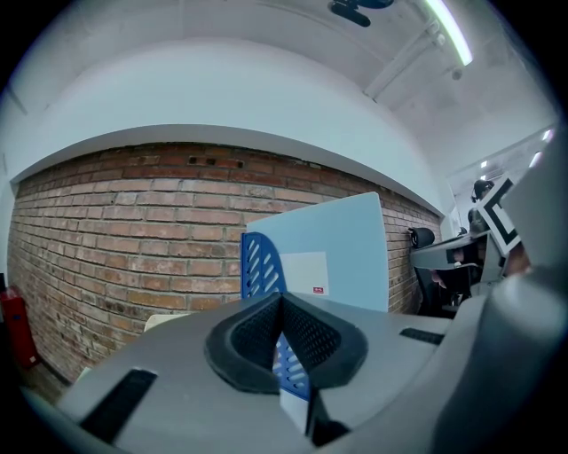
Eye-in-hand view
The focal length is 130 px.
Tell which is farther away: the folder at <330, 253> or the point at <270, 165>. Answer: The point at <270, 165>
Q: distance between the folder at <330, 253> and the point at <270, 165>? Answer: About 511 mm
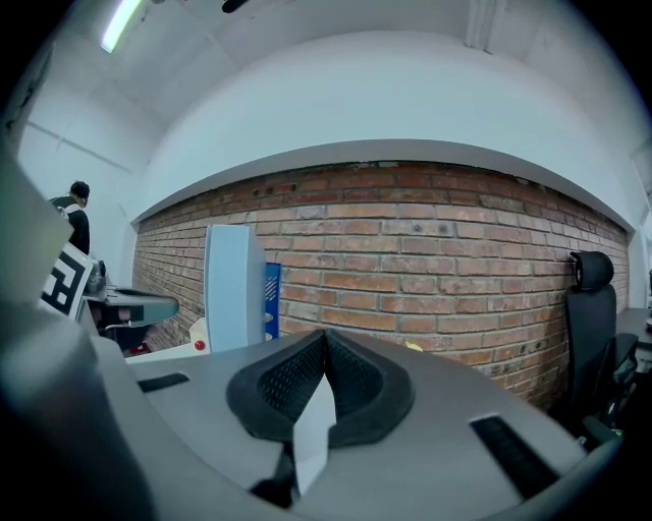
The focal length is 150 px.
Tell which is farther away: the folder at <232, 288> or the point at <457, 280>. Answer: The point at <457, 280>
Q: distance between the point at <316, 226> and the folder at <232, 288>? Answer: About 427 mm
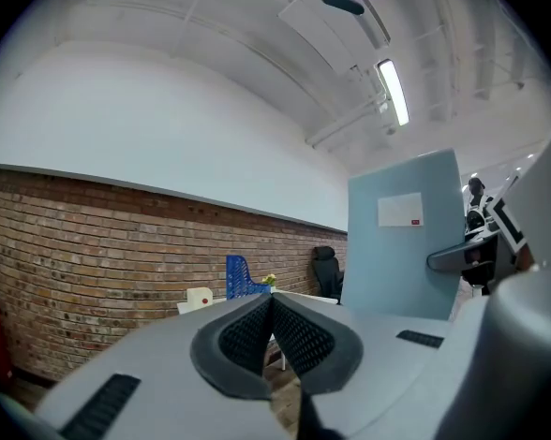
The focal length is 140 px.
Tell which is farther away: the point at <339, 222> or the file holder at <242, 277>. Answer: The point at <339, 222>
Q: distance between the file holder at <242, 277> and the point at <339, 222>? Answer: About 1925 mm
